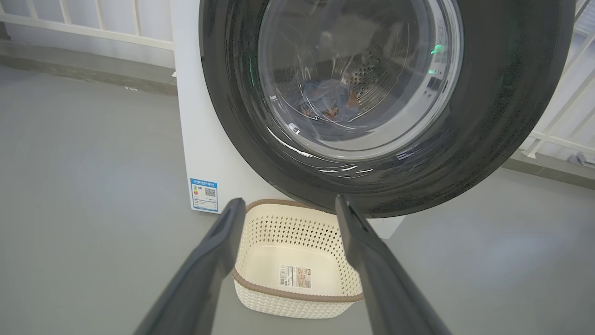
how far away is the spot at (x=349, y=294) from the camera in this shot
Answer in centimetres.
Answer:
Approximately 47.9 cm.
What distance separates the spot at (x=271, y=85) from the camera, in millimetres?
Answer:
About 442 mm.
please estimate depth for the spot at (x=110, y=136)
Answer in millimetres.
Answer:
The camera is 845 mm from the spot at (x=110, y=136).
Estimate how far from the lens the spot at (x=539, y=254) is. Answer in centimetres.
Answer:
Depth: 76.3 cm.
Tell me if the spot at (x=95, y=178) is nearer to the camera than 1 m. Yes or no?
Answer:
Yes
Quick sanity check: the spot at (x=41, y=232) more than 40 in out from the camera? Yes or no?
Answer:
No
